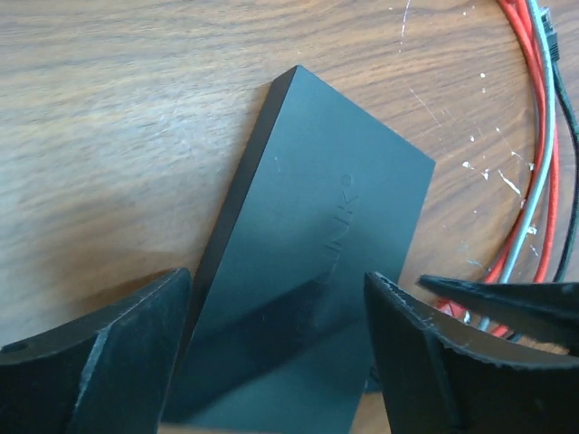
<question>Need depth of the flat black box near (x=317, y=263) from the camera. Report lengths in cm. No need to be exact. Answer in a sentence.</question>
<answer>Relative to the camera, the flat black box near (x=317, y=263) sits at a depth of 16 cm.</answer>
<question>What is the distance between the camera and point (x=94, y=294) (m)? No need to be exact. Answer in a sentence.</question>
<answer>Point (x=94, y=294) appears at a camera distance of 0.14 m.</answer>
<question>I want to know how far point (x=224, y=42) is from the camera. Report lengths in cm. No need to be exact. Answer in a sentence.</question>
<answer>Relative to the camera, point (x=224, y=42) sits at a depth of 16 cm.</answer>
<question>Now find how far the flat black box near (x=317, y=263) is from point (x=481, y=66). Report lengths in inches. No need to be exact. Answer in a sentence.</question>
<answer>distance from point (x=481, y=66) to the flat black box near (x=317, y=263) is roughly 8 in</answer>
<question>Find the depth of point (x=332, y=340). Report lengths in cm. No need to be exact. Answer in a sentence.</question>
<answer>Point (x=332, y=340) has a depth from the camera of 17 cm.</answer>
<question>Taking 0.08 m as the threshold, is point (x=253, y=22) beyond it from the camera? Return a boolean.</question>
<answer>true</answer>
